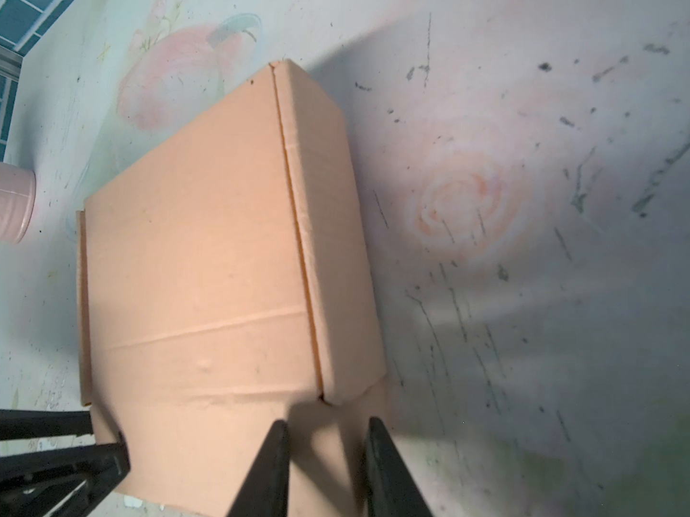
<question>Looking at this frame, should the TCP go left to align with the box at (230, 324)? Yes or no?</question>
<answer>yes</answer>
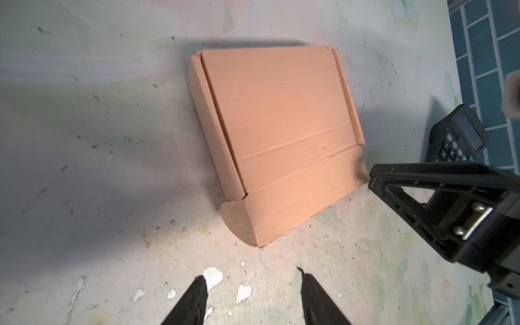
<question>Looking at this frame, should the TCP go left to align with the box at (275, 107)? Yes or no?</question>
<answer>no</answer>
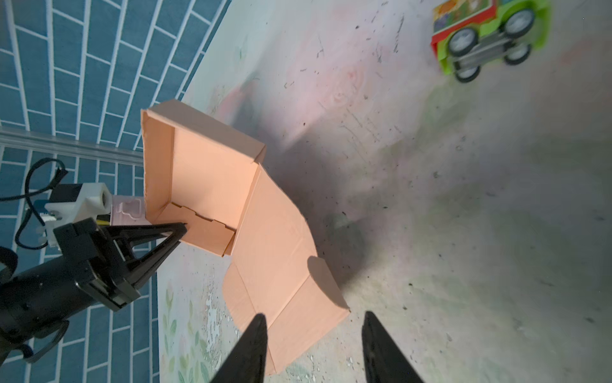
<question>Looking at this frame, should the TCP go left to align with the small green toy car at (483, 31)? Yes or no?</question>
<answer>no</answer>
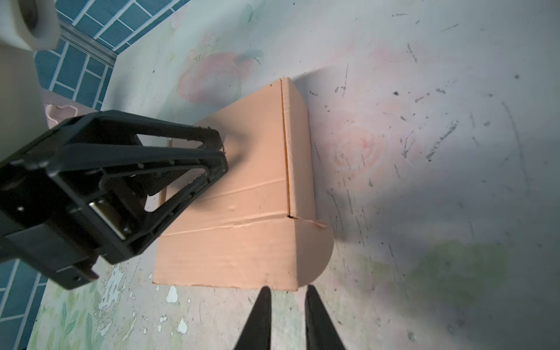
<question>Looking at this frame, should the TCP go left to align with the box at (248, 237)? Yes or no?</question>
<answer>yes</answer>
